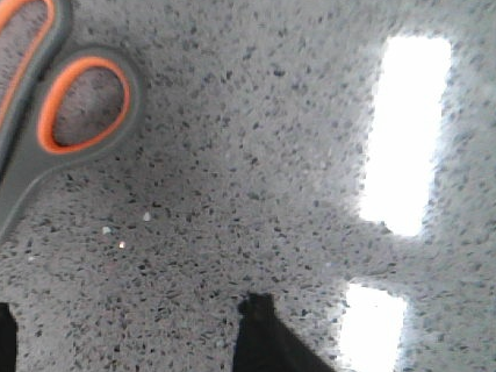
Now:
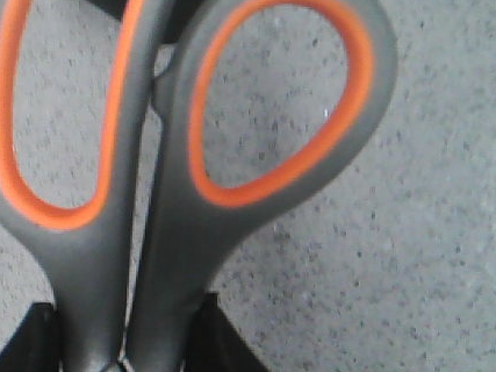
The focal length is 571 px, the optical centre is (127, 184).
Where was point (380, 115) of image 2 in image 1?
moved
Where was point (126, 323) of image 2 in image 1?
moved
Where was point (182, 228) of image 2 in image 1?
moved
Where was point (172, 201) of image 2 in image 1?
moved
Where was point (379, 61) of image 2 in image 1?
moved
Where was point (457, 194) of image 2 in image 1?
out of view
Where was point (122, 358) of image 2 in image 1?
moved
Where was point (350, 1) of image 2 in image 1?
moved
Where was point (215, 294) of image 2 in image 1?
on the gripper
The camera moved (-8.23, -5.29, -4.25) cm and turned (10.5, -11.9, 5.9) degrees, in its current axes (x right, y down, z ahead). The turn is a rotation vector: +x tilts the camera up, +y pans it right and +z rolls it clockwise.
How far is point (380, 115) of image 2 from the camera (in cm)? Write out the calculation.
Match in image 1: it moved, so can't triangulate
Estimated depth ≈ 10.7 cm
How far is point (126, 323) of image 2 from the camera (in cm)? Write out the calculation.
Match in image 1: it moved, so can't triangulate
Estimated depth ≈ 11.6 cm
